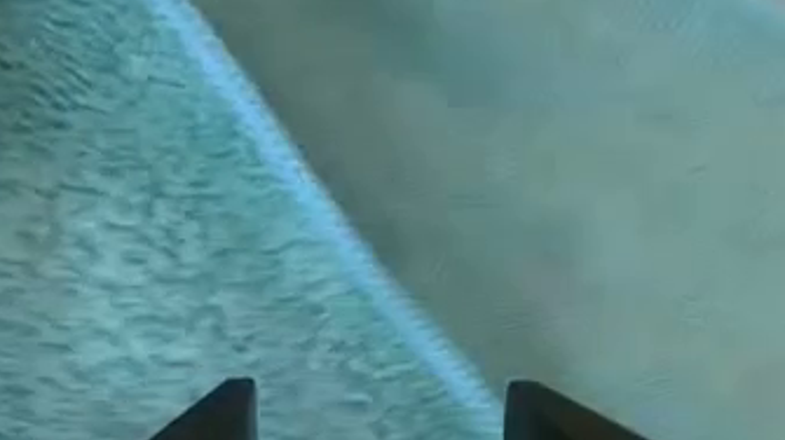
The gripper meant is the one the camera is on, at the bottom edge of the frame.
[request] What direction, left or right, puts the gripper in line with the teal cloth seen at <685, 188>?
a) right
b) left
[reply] a
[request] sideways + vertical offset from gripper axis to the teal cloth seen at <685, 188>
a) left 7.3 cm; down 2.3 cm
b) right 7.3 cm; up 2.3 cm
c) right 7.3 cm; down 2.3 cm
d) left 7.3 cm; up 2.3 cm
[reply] b
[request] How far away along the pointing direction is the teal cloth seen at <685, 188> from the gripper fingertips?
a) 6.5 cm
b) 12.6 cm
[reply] a
